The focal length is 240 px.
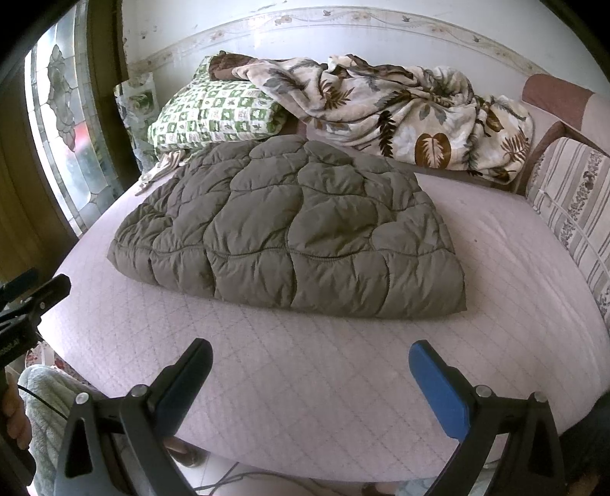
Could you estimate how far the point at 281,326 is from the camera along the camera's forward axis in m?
0.272

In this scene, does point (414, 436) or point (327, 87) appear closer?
point (414, 436)

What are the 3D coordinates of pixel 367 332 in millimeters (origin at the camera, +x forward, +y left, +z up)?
(260, -74, -99)

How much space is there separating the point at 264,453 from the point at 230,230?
0.786 feet

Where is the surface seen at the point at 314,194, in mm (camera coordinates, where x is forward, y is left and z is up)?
(286, -11, 65)

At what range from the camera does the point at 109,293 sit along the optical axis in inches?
12.19

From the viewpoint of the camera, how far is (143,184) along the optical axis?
0.629 metres

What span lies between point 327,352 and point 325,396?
0.169 ft

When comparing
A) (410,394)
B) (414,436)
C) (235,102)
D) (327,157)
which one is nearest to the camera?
(414,436)

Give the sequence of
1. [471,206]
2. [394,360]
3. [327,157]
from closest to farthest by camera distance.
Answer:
[394,360]
[327,157]
[471,206]

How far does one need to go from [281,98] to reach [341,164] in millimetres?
377

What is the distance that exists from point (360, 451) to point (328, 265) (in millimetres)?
195

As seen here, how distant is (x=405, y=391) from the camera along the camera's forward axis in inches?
7.93

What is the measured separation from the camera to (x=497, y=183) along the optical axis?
558mm

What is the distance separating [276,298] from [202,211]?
145mm

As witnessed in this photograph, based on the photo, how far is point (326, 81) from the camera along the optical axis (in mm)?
595

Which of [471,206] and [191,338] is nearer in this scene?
[191,338]

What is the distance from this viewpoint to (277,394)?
20.9 centimetres

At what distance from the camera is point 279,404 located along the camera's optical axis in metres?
0.201

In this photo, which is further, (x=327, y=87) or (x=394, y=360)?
(x=327, y=87)

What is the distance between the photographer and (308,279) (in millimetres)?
240

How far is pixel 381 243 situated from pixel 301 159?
7.12 inches

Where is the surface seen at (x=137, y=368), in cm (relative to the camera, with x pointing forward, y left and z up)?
(22.1, 22.1, -15.1)
